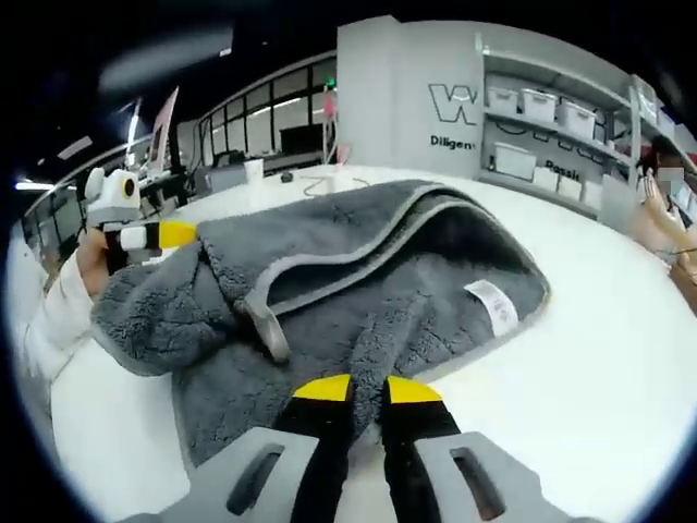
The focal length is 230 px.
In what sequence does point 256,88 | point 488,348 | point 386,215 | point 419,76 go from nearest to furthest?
point 488,348 → point 386,215 → point 419,76 → point 256,88

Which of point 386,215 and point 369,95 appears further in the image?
point 369,95

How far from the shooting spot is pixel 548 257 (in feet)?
0.857

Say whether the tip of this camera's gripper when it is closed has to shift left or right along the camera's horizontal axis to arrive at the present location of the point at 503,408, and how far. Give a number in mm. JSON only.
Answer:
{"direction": "right", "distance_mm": 75}

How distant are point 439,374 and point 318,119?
385.0 cm

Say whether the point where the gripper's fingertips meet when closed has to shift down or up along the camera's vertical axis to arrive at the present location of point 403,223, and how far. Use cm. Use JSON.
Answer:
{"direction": "up", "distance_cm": 9.3}

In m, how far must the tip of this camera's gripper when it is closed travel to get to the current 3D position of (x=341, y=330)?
0.032

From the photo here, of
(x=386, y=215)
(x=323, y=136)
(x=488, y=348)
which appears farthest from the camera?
(x=323, y=136)

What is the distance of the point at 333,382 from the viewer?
0.316ft

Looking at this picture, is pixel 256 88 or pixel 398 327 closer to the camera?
pixel 398 327

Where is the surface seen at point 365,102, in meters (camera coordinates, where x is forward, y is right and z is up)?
(2.116, 0.063, 1.910)

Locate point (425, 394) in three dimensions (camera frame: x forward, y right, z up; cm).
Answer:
(8.5, 2.8, -5.3)

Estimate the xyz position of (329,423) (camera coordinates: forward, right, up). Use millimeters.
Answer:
(67, -11, -53)

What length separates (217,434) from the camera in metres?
0.081

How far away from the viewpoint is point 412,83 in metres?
1.861

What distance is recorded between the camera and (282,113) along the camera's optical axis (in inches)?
126.01

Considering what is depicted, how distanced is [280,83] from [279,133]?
1003 millimetres

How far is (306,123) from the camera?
313.7 cm

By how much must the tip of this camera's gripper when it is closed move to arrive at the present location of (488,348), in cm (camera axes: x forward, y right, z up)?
(1.2, 8.0, 0.0)

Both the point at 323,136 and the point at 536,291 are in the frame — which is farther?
the point at 323,136

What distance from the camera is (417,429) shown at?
0.205ft

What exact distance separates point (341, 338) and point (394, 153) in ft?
8.697

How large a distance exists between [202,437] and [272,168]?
95.76 inches

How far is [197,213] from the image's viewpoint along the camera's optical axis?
1.583ft

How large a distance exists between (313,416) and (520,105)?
2.270m

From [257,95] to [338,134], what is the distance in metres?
2.597

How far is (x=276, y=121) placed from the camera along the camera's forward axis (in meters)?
3.325
